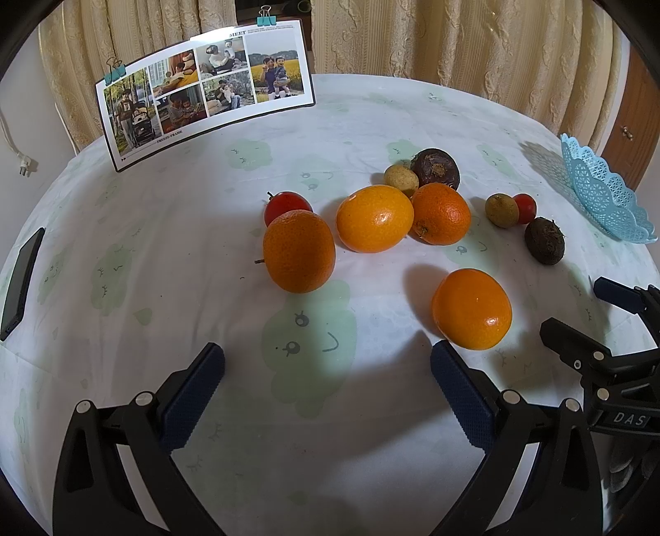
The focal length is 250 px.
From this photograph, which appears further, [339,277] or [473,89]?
[473,89]

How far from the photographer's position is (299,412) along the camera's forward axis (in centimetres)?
9.8

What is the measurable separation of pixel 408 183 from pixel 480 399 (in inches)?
5.63

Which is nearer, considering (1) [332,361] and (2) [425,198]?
(1) [332,361]

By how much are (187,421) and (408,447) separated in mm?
90

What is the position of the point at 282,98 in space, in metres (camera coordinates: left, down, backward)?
(0.061, -0.238, -0.284)

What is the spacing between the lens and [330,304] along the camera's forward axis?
12.9cm

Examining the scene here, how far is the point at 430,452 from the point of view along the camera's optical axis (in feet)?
0.278

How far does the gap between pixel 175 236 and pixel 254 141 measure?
5.63 inches

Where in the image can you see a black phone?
(21,283)

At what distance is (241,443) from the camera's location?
0.292 feet

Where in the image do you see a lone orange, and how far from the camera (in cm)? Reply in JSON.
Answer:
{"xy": [471, 308], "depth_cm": 9.6}

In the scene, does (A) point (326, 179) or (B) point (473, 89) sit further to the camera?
(B) point (473, 89)

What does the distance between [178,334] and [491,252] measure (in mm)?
202

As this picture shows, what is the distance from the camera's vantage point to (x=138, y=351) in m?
0.110

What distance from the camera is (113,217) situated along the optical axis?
0.181 m

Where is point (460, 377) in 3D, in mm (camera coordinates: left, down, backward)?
(-49, 39, -78)

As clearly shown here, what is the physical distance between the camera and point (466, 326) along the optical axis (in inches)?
3.77

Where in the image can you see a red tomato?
[288,206]

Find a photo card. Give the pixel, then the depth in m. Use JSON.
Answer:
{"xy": [204, 89], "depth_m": 0.235}
